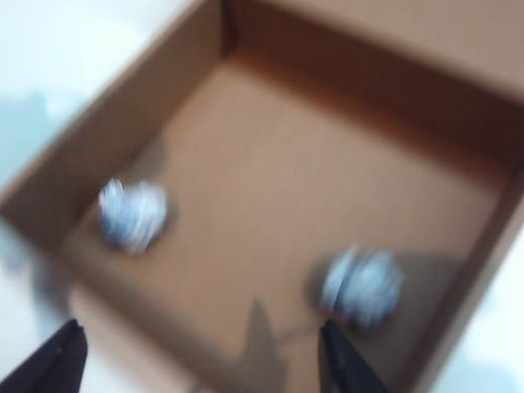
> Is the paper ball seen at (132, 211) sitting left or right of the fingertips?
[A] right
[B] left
B
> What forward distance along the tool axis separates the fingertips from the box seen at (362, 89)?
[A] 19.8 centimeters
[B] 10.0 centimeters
A
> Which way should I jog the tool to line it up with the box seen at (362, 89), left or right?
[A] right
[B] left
A
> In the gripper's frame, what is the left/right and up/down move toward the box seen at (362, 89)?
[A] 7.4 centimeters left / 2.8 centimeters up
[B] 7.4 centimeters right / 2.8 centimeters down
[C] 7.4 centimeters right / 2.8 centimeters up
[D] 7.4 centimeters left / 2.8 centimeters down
B
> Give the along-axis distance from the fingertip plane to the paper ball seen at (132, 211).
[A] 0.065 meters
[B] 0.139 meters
B
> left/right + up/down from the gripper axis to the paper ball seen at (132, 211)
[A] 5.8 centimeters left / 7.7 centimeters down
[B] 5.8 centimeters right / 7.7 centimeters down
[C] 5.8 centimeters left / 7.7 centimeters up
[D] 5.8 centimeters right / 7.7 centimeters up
A
